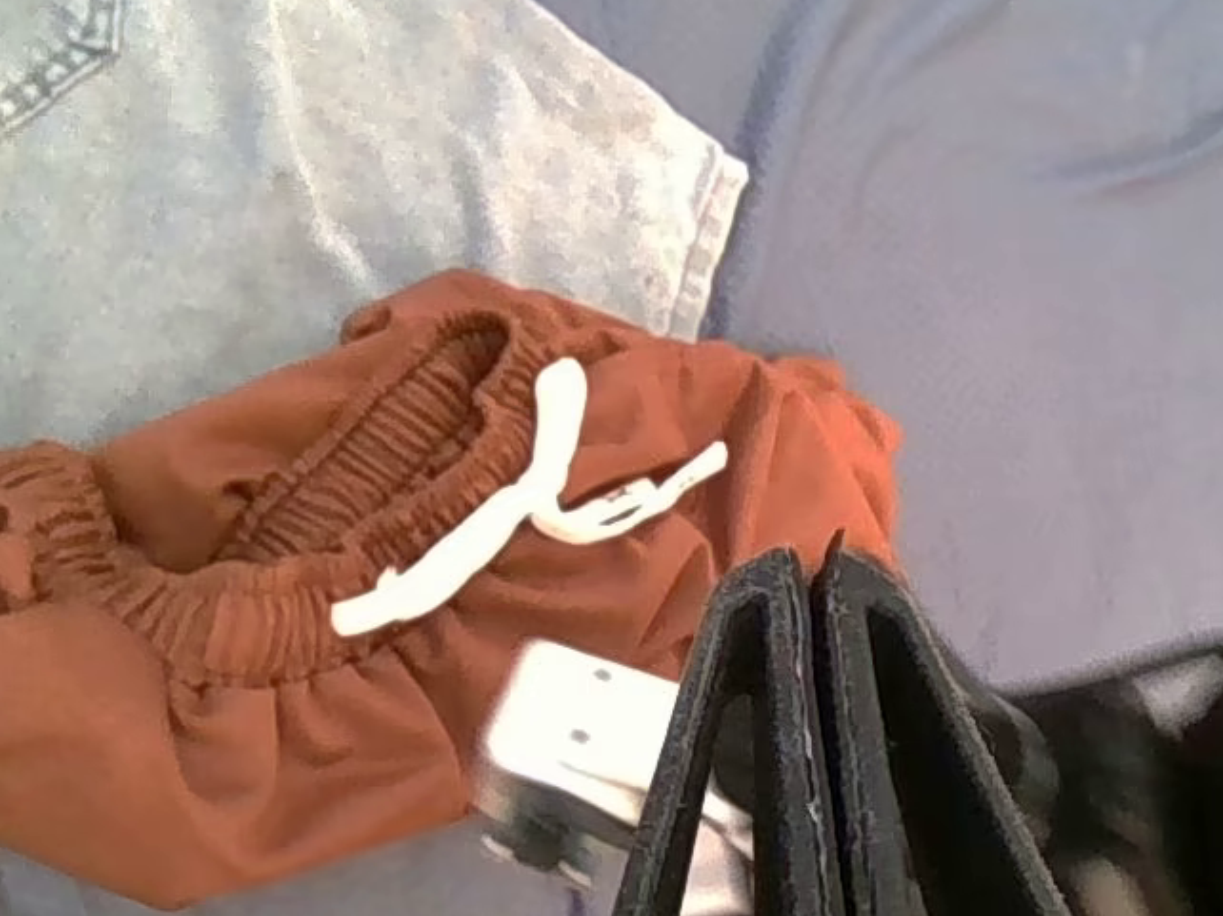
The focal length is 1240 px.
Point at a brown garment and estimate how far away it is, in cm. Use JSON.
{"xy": [189, 745], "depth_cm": 35.5}
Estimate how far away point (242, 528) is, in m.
0.411
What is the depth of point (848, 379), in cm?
62.1
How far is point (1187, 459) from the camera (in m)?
0.811
